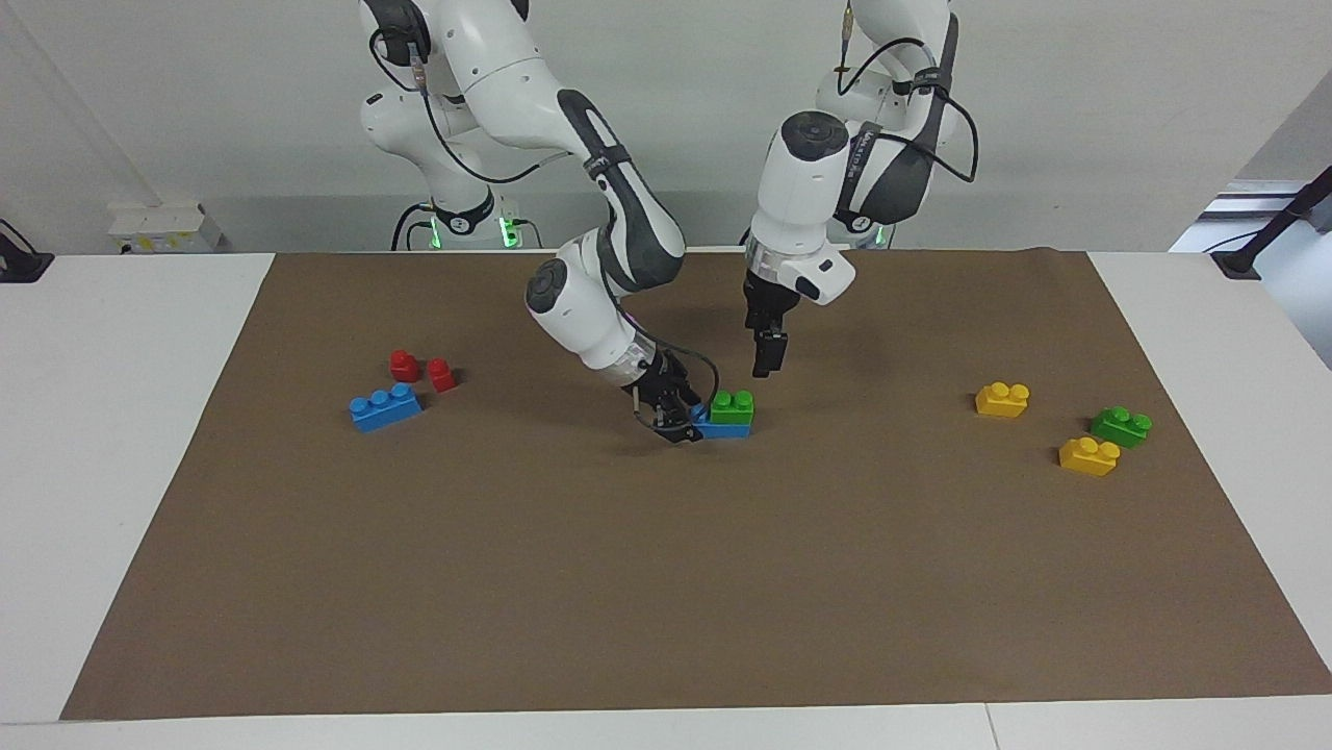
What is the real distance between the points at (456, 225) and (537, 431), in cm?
52.6
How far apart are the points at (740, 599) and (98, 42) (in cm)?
186.9
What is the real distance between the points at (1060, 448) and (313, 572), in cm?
112.4
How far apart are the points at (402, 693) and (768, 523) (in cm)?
52.6
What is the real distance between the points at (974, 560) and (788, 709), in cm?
33.9
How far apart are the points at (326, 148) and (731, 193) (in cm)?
113.5
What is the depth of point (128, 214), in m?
1.836
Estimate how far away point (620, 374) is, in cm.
83.1
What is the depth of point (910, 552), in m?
0.903
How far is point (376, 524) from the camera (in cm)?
91.6
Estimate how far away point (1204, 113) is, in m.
1.764
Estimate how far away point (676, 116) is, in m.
1.702
